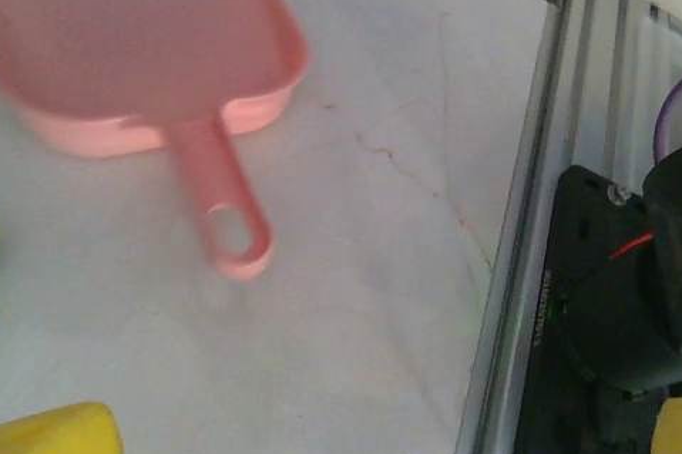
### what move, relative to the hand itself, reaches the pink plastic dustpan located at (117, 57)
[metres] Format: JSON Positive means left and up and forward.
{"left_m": 0.128, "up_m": 0.027, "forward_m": 0.207}

